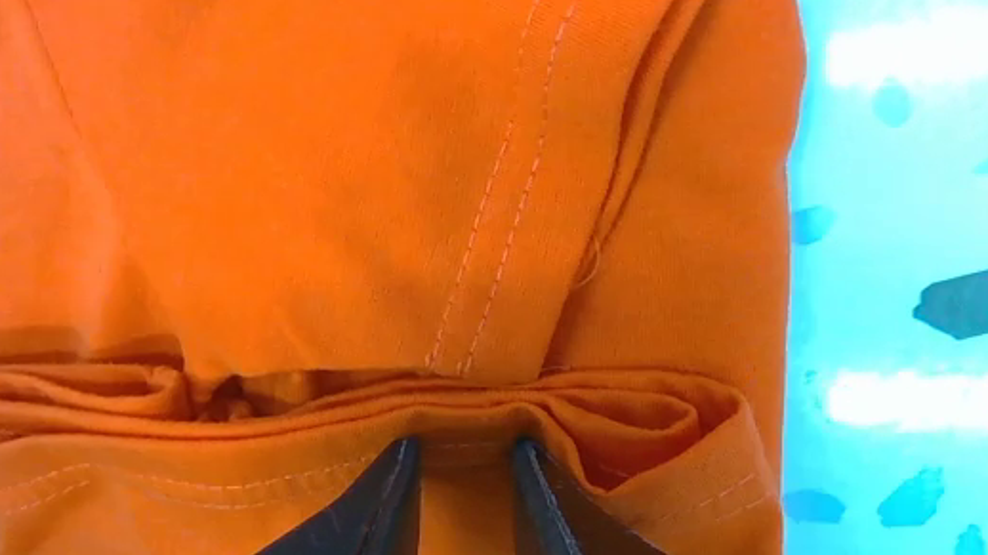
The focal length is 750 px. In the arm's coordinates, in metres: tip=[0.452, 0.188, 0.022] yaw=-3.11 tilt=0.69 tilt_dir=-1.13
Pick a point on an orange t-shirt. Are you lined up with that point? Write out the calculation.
Orange t-shirt: at (250, 193)
Going straight down, the gripper lands at: (464, 458)
Offset right in the image ≈ -0.042 m
Offset up in the image ≈ 0.050 m
Image right, in the arm's axes = (cos(yaw), sin(yaw)) = (cos(-3.11), sin(-3.11)) = (-1.000, -0.032)
Image up, in the arm's axes = (-sin(yaw), cos(yaw)) = (0.032, -1.000)
Move = offset right × image right + offset up × image up = -0.042 × (-1.000, -0.032) + 0.050 × (0.032, -1.000) = (0.044, -0.049) m
Target = tip + move = (0.452, 0.188) + (0.044, -0.049) = (0.496, 0.139) m
Distance to move = √(0.044² + (-0.049)²) = 0.066 m
Lined up (within 0.02 m)? 0.066 ≥ 0.02, so no
